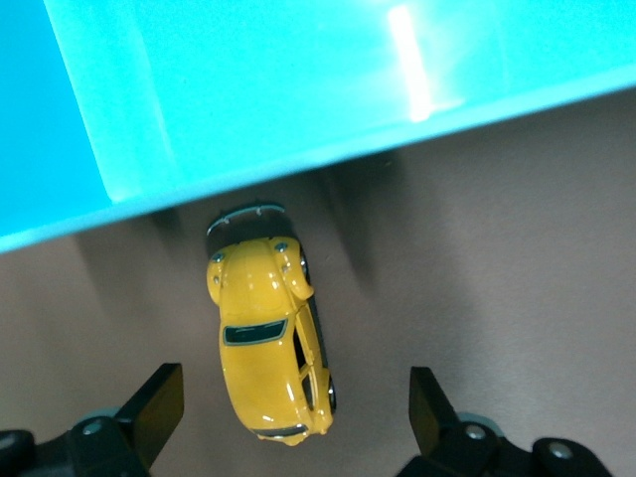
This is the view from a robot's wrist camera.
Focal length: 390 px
Pixel [119, 439] and pixel [79, 376]: how much farther off is the second one?
[A] 2 inches [B] 3 inches [C] 1 inch [D] 5 inches
D
Estimate the camera's range to pixel [185, 394].
[A] 32 inches [B] 9 inches [C] 17 inches [D] 61 inches
B
How far from the camera would you say pixel [265, 198] is?
[A] 4 inches [B] 8 inches
B
